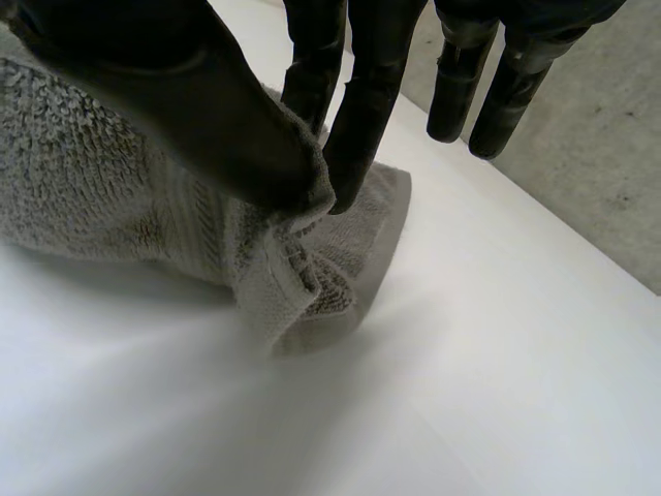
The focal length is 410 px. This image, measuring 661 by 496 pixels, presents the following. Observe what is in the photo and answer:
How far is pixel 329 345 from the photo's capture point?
0.260 metres

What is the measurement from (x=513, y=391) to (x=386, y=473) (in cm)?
13.0

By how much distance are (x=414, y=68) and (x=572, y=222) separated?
0.392 meters

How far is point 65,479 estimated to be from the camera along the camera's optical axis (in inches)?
6.60

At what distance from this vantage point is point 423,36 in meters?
0.740

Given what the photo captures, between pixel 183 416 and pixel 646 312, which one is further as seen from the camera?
pixel 646 312

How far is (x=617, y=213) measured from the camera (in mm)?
591

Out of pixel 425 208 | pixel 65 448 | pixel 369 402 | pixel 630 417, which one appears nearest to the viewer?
pixel 65 448

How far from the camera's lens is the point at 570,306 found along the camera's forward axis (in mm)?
421

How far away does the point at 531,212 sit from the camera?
22.97 inches

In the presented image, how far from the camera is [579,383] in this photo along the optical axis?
1.099 feet

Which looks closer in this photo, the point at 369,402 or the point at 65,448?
the point at 65,448

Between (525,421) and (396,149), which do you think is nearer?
(525,421)

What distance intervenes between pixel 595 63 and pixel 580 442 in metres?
0.535

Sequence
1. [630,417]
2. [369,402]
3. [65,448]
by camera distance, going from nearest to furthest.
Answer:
[65,448] < [369,402] < [630,417]

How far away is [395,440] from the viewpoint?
0.235 m

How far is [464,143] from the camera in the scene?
27.69 inches

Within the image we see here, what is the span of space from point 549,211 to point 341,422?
0.546 m

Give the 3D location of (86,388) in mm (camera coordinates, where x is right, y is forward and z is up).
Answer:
(-115, 192, -68)

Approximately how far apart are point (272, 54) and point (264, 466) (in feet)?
1.830

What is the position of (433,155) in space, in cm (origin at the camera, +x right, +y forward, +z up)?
(15.0, 57.4, 12.6)

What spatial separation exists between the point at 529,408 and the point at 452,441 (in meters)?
0.079

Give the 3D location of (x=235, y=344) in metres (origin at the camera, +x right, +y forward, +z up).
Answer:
(-0.052, 0.234, -0.057)
